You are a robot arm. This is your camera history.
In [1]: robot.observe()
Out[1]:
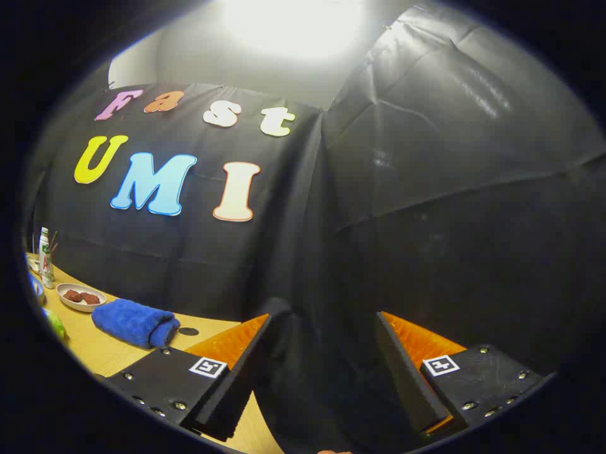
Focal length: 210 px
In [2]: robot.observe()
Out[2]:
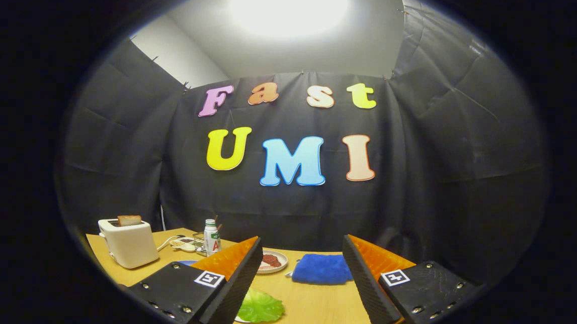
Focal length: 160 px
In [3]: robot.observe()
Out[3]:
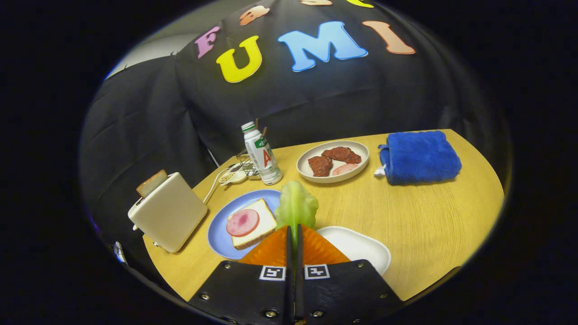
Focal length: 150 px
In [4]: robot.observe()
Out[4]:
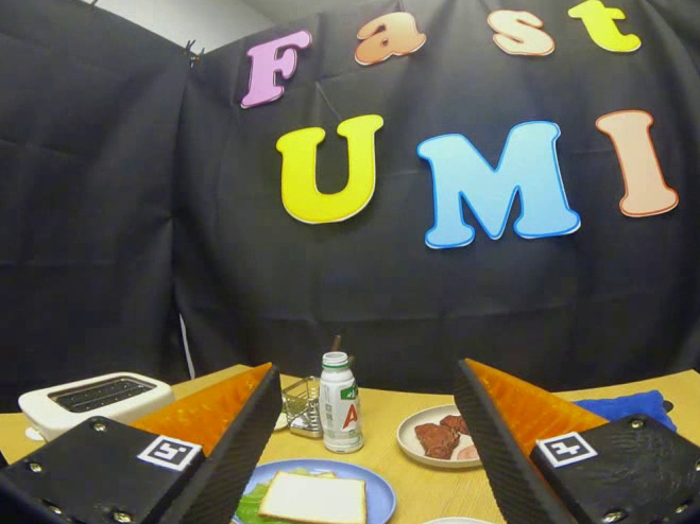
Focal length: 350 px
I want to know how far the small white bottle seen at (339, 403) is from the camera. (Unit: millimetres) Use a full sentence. Seen from the camera, the small white bottle seen at (339, 403) lies at a depth of 458mm.
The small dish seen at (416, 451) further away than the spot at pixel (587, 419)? yep
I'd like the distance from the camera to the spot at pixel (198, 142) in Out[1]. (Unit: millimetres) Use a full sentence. The estimated depth of the spot at pixel (198, 142) in Out[1] from the camera is 823mm.
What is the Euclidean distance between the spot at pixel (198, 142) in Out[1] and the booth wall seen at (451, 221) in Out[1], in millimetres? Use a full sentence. The Euclidean distance from the spot at pixel (198, 142) in Out[1] to the booth wall seen at (451, 221) in Out[1] measures 1031mm.
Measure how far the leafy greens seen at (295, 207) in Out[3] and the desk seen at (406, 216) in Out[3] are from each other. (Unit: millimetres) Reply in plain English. Straight-line distance, the leafy greens seen at (295, 207) in Out[3] to the desk seen at (406, 216) in Out[3]: 194mm.
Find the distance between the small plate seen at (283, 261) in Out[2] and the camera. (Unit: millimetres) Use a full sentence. The camera is separated from the small plate seen at (283, 261) in Out[2] by 513mm.
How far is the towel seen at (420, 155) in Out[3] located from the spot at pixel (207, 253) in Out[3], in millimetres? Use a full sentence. The straight-line distance between the towel seen at (420, 155) in Out[3] and the spot at pixel (207, 253) in Out[3] is 520mm.
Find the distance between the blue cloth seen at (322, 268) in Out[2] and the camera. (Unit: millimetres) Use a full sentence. Relative to the camera, the blue cloth seen at (322, 268) in Out[2] sits at a depth of 382mm.
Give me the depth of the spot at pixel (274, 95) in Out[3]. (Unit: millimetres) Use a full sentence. Seen from the camera, the spot at pixel (274, 95) in Out[3] lies at a depth of 632mm.
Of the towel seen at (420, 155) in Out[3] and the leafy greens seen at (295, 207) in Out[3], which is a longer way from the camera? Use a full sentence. Comparing how far the towel seen at (420, 155) in Out[3] and the leafy greens seen at (295, 207) in Out[3] are from the camera, the farther is the towel.
